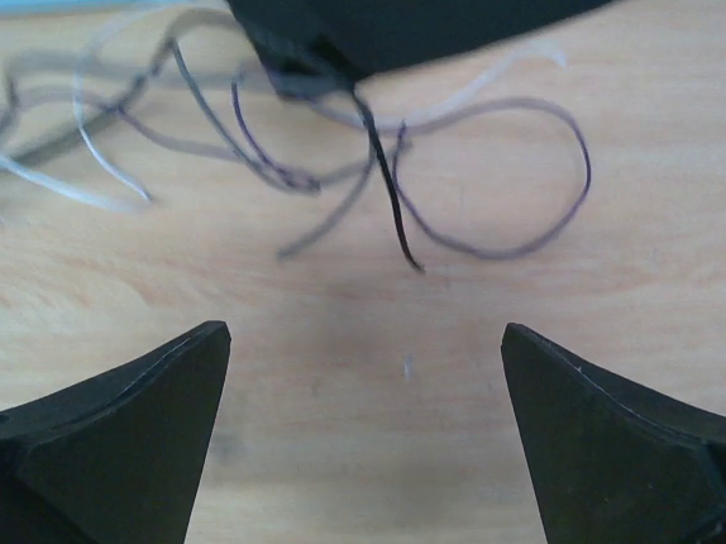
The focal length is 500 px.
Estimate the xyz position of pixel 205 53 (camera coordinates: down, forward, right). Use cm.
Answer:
(-11.8, 27.0, -8.5)

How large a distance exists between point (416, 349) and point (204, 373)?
0.301 ft

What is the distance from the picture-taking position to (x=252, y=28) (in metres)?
0.24

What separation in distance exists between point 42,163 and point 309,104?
0.13 meters

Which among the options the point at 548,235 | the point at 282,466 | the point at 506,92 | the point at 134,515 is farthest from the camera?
the point at 506,92

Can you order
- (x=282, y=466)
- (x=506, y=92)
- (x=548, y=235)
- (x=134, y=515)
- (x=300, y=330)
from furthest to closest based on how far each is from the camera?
(x=506, y=92) → (x=548, y=235) → (x=300, y=330) → (x=282, y=466) → (x=134, y=515)

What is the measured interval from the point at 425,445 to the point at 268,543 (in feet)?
0.21

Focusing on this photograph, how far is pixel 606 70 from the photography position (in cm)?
26.8

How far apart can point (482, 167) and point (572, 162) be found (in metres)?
0.04

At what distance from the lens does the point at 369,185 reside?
9.16 inches

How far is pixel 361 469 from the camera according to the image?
177 millimetres

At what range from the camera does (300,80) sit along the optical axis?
24.1 centimetres

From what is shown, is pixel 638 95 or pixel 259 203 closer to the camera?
pixel 259 203

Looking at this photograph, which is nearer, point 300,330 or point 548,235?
point 300,330

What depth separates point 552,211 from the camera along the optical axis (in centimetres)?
22.7

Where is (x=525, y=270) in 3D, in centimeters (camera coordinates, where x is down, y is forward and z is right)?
(-0.1, 21.3, 7.1)

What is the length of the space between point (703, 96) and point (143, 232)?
0.29 m

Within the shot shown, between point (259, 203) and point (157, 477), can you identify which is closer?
point (157, 477)

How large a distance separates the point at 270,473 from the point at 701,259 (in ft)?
0.67

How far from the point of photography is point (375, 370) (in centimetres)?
19.3

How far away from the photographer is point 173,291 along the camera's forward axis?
0.21m

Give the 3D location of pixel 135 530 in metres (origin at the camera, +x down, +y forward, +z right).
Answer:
(0.050, 0.096, -0.044)

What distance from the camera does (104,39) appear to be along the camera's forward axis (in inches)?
10.79
